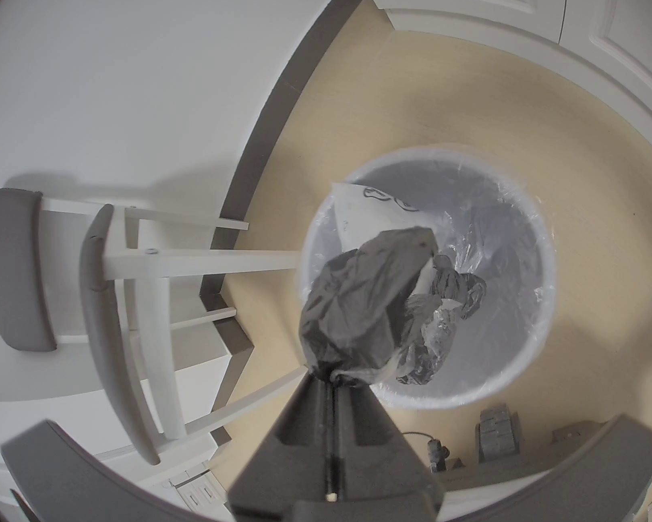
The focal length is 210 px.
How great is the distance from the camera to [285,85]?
49.1 centimetres

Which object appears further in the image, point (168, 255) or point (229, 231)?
point (229, 231)

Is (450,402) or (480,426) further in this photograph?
(480,426)

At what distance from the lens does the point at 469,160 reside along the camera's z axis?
0.423ft

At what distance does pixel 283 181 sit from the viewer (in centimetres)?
58.4

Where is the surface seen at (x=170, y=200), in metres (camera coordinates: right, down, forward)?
(-0.429, -0.164, 0.482)

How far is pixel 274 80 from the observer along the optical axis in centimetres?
46.4

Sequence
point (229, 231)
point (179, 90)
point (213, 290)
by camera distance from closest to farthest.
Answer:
1. point (179, 90)
2. point (229, 231)
3. point (213, 290)

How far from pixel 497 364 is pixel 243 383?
0.898 meters

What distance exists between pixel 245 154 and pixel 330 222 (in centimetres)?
50.9

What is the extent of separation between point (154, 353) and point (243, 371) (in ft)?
2.148

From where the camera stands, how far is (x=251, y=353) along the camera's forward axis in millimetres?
698

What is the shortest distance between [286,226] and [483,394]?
55.3cm

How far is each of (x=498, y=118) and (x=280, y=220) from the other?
1.898 ft

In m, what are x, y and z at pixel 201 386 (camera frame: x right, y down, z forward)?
(-0.442, 0.446, 0.606)

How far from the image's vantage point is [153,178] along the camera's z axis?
1.361 ft

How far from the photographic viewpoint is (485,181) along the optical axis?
126mm

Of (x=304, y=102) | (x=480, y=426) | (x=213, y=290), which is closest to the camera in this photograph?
(x=480, y=426)

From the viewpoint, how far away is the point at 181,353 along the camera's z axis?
521mm

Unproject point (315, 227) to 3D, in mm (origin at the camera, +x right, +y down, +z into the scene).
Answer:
(-11, -34, 213)

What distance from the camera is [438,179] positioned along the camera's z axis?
15.7 centimetres

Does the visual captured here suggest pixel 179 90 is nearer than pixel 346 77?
Yes

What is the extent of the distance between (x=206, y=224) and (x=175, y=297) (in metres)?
0.329
